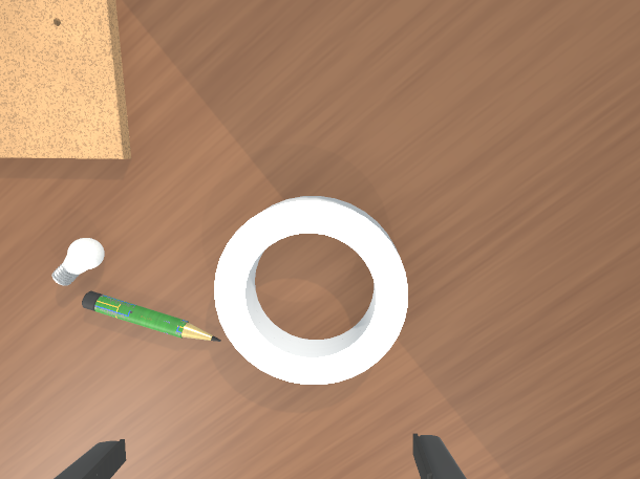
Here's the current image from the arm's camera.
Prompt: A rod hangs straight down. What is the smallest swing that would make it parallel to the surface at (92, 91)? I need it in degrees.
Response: approximately 90 degrees

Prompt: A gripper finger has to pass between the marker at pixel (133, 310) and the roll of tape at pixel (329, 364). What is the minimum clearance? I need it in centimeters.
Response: approximately 1.4 centimeters

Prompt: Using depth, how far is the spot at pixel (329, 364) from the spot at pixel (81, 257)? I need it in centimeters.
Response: approximately 16.1 centimeters

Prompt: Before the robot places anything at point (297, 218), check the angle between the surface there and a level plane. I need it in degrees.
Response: approximately 0 degrees

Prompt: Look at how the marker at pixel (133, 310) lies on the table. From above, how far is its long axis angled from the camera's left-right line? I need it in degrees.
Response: approximately 17 degrees

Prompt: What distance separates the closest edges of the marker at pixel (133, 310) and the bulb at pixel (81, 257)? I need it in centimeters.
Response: approximately 1.0 centimeters

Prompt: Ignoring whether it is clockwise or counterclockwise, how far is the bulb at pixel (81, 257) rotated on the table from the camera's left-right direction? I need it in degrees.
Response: approximately 42 degrees

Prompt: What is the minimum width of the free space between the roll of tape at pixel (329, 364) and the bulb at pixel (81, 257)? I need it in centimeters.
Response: approximately 7.5 centimeters

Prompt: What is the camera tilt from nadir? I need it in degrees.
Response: approximately 12 degrees

